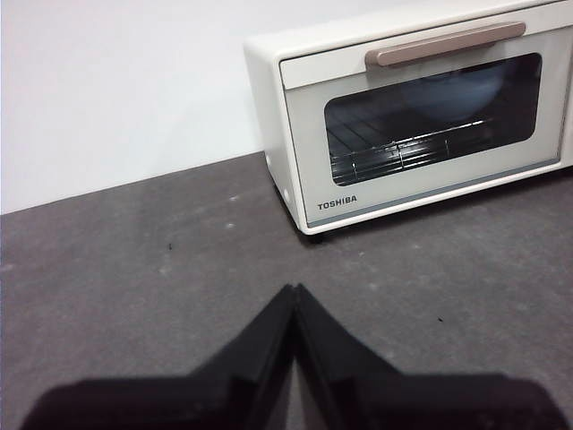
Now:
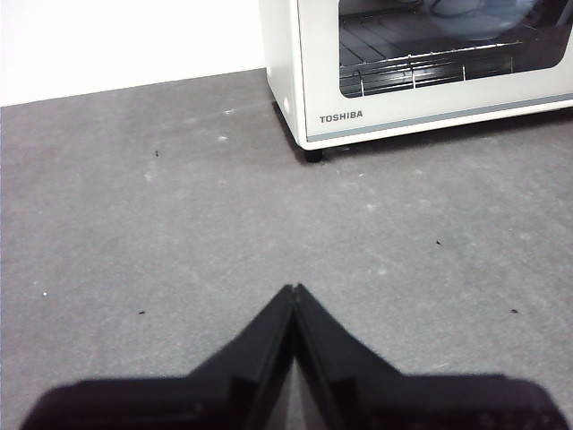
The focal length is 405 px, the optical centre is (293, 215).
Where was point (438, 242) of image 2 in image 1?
[440, 319]
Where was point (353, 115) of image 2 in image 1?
[348, 200]
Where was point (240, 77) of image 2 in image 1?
[242, 162]
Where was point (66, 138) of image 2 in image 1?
[85, 237]
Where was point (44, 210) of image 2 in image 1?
[68, 314]
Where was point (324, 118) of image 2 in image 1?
[322, 205]
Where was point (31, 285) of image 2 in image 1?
hidden
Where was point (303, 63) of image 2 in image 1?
[298, 161]
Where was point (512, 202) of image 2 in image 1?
[506, 272]
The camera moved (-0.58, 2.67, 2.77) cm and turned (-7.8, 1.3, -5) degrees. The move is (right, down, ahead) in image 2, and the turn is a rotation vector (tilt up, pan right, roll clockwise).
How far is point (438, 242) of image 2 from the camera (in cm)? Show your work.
In image 1: (440, 319)
Lens distortion: small
Without the rotation = (440, 319) rotated by (7.8, -1.3, 5) degrees = (419, 273)
Parallax in y = 273 - 242 = 31 px
Pixels from centre = 273 - 215 = 58 px
Depth = (focal length · move down - pixels from centre · move ahead) / parallax = (405 · 2.67 - 58 · 2.77) / 31 = (1081.35 - 160.66) / 31 = 920.69 / 31 = 29.7 cm
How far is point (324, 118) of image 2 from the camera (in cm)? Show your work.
In image 1: (322, 205)
Lens distortion: small
Without the rotation = (322, 205) rotated by (7.8, -1.3, 5) degrees = (316, 152)
Parallax in y = 152 - 118 = 34 px
Pixels from centre = 152 - 215 = -63 px
Depth = (focal length · move down - pixels from centre · move ahead) / parallax = (405 · 2.67 - (-63) · 2.77) / 34 = (1081.35 - (-174.51)) / 34 = 1255.86 / 34 = 36.9 cm
